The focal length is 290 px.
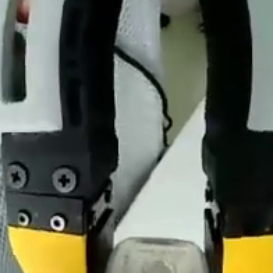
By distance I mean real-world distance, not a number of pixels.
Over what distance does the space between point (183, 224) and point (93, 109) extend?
0.719ft

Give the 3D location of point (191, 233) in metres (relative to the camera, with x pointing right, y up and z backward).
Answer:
(0.050, -0.086, -0.252)

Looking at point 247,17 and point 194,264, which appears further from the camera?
point 194,264

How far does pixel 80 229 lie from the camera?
0.188 feet

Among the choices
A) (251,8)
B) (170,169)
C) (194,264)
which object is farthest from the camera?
(170,169)

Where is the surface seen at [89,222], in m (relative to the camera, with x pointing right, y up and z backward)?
(-0.010, -0.018, -0.060)

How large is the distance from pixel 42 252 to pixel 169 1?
5.830 ft

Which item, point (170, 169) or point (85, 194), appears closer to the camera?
point (85, 194)

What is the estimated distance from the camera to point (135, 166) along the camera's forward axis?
26.1cm

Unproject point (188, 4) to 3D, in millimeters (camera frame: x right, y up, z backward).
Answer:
(301, 828, -1672)

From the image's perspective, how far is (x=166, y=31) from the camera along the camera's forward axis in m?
1.50

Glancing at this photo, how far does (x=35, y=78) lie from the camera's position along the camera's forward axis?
0.180 feet

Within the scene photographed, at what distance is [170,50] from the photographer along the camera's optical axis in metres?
1.44

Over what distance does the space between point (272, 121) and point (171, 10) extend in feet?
5.64

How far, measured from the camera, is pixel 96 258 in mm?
65

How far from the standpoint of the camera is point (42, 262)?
0.06 metres

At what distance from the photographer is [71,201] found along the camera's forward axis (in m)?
0.06

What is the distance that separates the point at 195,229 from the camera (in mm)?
255

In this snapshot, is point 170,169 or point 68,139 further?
point 170,169

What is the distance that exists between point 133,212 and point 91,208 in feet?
0.64

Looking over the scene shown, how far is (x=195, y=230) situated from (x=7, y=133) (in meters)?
0.23

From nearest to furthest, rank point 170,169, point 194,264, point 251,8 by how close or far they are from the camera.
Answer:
point 251,8
point 194,264
point 170,169
